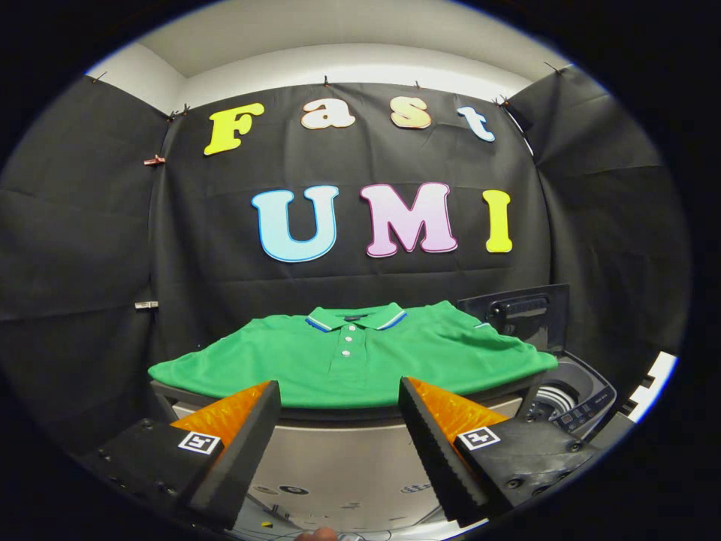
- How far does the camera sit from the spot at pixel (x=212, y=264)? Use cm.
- Somewhere near 80.2 cm.
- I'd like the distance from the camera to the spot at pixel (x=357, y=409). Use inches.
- About 6.6 in.
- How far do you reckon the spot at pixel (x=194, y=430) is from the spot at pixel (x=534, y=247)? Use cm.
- About 125.5 cm apart.
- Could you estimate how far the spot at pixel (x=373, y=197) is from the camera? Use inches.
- Roughly 34.7 in.
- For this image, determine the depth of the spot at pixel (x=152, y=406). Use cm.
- It's 55.2 cm away.
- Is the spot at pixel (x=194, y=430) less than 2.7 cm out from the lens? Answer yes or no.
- No.
